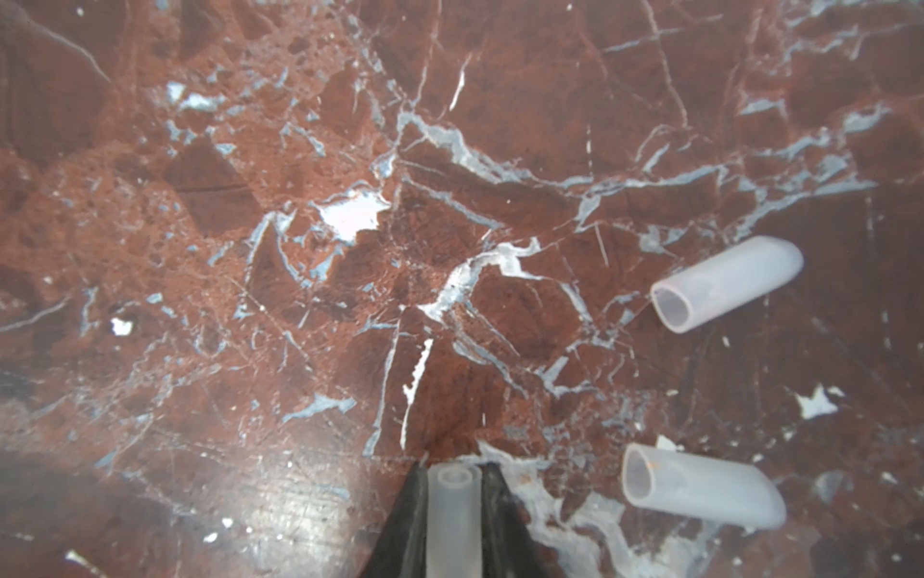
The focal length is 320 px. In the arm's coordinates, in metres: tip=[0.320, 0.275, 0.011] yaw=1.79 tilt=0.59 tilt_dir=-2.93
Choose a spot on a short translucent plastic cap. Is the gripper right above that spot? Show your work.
Short translucent plastic cap: pixel (454, 520)
Going straight down, the gripper lands at: (453, 476)
Gap right in the picture ~ 0.000 m
Gap up in the picture ~ -0.010 m
Picture right, in the arm's axes = (cos(yaw), sin(yaw)) = (cos(1.79), sin(1.79)) = (-0.217, 0.976)
Picture up, in the arm's axes = (-sin(yaw), cos(yaw)) = (-0.976, -0.217)
Move = gap right * picture right + gap up * picture up = 0.000 * (-0.217, 0.976) + (-0.010) * (-0.976, -0.217) = (0.010, 0.002) m
Goal = tip + move = (0.320, 0.275) + (0.010, 0.002) = (0.330, 0.277) m
Distance to move = sqrt(0.010**2 + 0.002**2) = 0.010 m
Lined up (within 0.02 m)? 0.010 < 0.02, so yes
